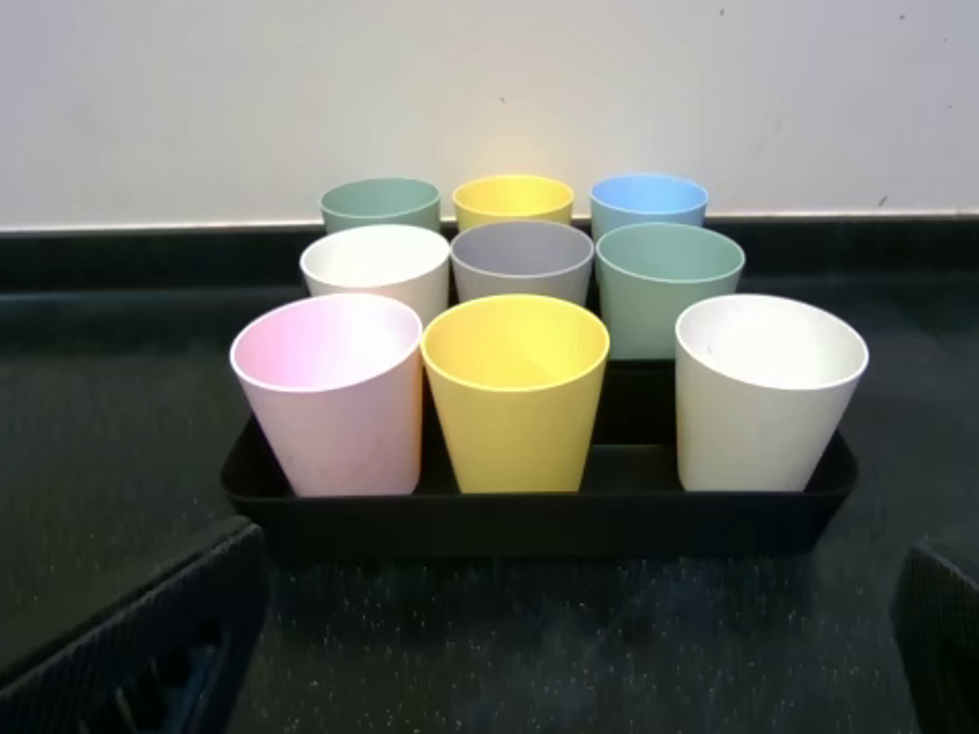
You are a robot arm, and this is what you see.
> What gripper opening do I need for the pink cup?
Looks like 2.5 inches.
> what is distance of the pink cup to the camera
About 11.4 inches.
> Please tell me the depth of the black tray as seen from the camera.
It's roughly 10.4 inches from the lens.
